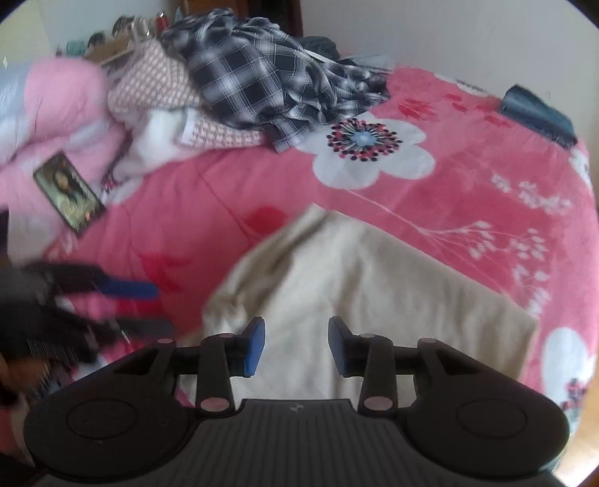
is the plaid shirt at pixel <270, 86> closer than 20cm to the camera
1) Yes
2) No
2) No
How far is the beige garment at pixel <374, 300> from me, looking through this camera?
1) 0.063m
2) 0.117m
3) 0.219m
3) 0.219m
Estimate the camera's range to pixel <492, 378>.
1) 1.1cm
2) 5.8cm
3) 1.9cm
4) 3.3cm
2) 5.8cm
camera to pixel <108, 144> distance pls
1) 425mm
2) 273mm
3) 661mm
1) 425mm
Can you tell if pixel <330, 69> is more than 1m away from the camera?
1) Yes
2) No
2) No
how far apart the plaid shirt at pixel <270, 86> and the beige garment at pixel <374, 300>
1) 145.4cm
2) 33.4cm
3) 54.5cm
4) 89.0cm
2) 33.4cm
